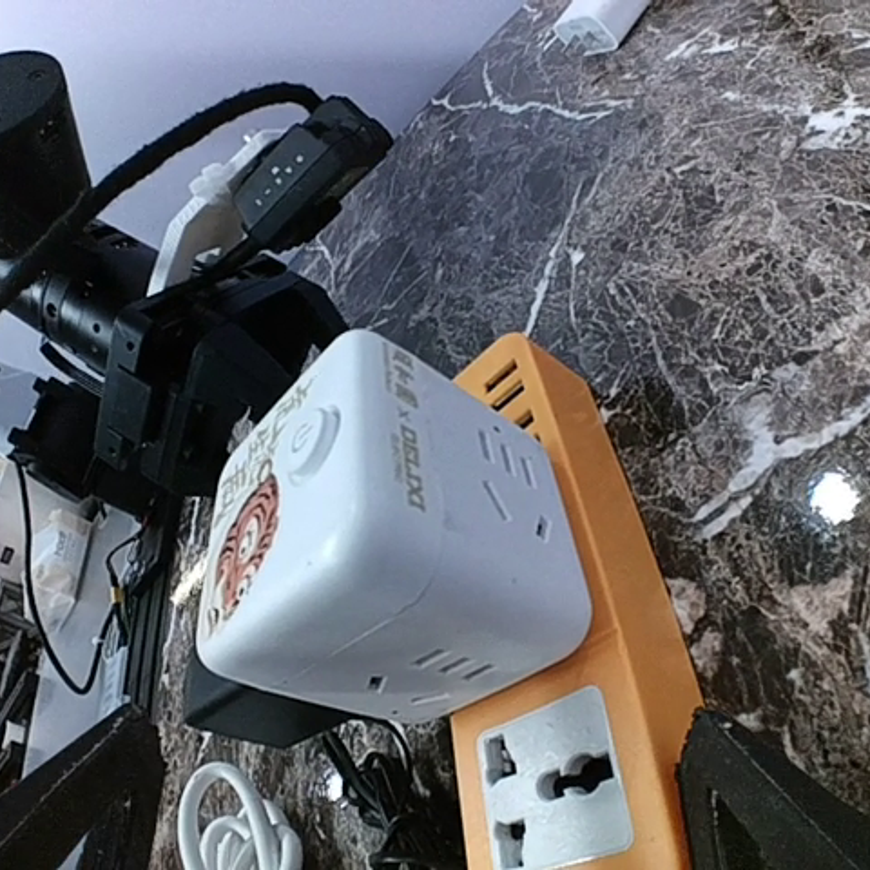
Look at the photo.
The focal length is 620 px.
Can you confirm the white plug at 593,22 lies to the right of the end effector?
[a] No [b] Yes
b

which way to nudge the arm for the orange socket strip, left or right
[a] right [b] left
a

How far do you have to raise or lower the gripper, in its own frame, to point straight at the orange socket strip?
up: 2 mm

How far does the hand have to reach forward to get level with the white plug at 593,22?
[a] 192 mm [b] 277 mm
b

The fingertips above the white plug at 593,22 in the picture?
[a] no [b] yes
a

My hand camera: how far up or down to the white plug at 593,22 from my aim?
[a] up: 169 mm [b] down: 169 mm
a

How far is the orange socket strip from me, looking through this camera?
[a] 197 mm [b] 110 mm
b

